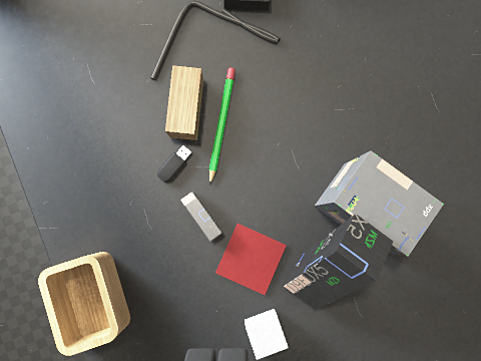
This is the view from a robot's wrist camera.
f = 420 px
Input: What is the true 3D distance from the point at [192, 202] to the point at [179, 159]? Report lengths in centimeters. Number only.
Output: 5
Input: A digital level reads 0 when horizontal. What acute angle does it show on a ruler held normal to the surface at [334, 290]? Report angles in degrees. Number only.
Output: 29
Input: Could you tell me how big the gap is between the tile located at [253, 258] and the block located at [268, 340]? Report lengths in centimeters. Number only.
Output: 2
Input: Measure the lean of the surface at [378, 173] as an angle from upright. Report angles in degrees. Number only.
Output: 90
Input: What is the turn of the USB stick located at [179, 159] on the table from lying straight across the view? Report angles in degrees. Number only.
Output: 50
